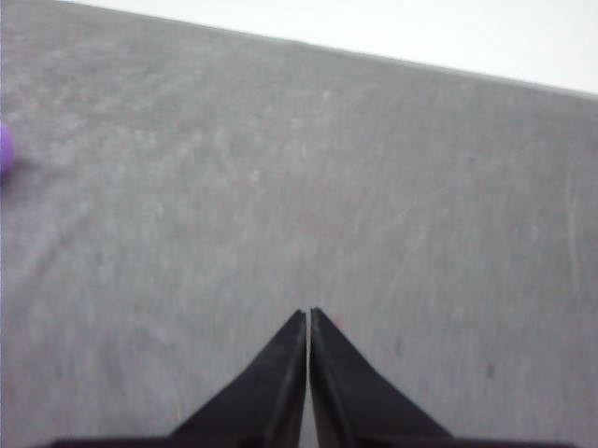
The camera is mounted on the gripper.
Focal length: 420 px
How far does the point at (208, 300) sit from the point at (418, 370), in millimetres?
Estimated: 128 mm.
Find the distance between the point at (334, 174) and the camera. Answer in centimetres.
I'd estimate 38.6 cm.
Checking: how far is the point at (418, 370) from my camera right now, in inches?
I'd estimate 9.2 in.
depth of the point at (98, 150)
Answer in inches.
Looks like 14.7 in.
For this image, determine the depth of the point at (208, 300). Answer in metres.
Estimated at 0.257 m.
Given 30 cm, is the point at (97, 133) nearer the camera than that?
no
